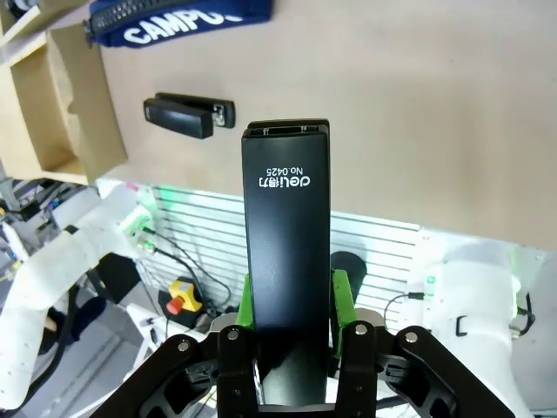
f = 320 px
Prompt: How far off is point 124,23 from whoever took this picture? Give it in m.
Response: 0.254

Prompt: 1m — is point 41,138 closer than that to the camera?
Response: Yes

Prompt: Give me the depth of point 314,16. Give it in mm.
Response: 254

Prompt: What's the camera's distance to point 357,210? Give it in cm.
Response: 33.9

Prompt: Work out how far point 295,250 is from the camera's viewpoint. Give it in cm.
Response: 10.1

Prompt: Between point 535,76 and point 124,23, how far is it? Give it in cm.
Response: 39.3

